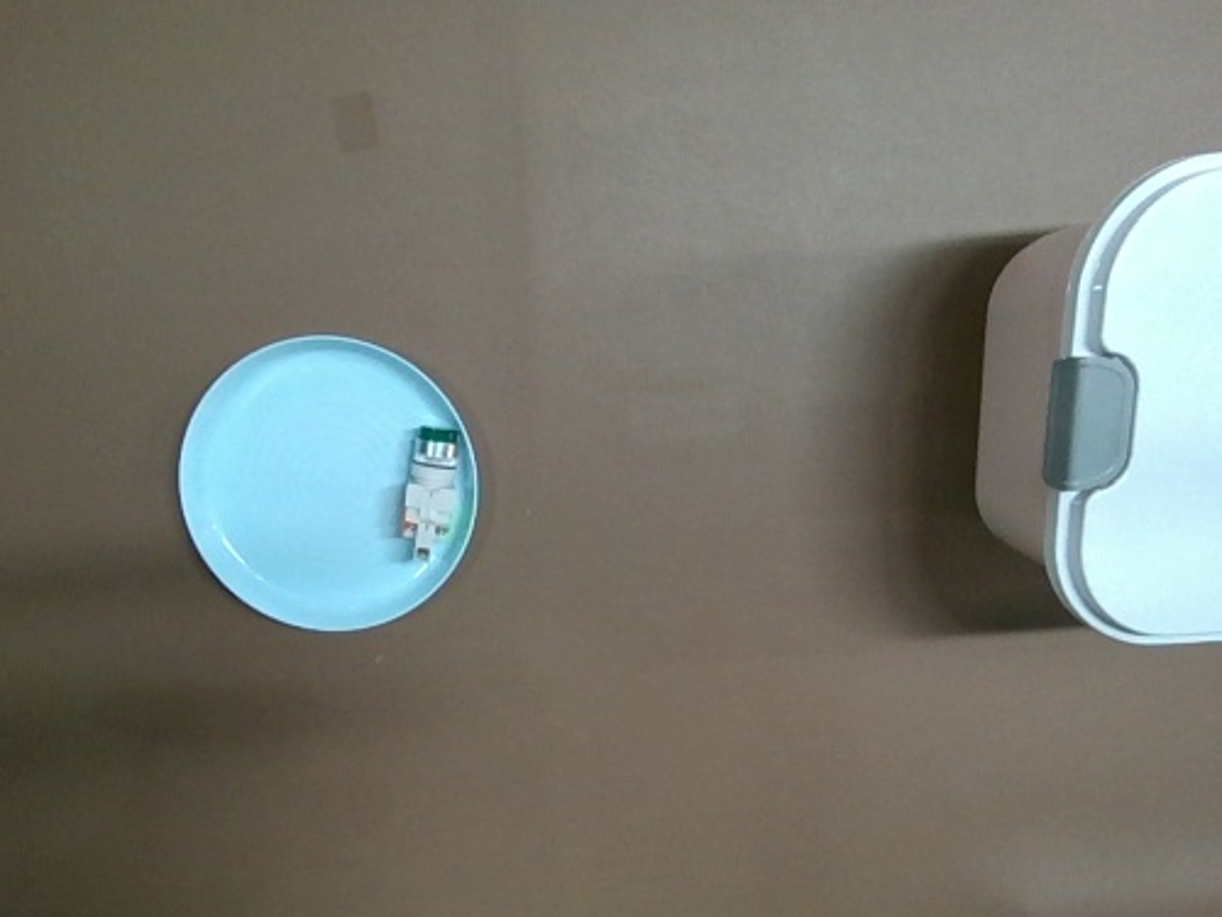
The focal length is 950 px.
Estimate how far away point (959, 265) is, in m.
0.582
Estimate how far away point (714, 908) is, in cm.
69.6
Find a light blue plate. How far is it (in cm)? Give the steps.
Position in the image: (294, 463)
Edges: (179, 482), (477, 482)
Size in pixels = 477 - 179 = 298 px
Physical size ≈ 18.5 cm
Distance = focal length × physical size / size in pixels = 950 × 18.5 / 298 = 59.0 cm
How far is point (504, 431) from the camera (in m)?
0.599
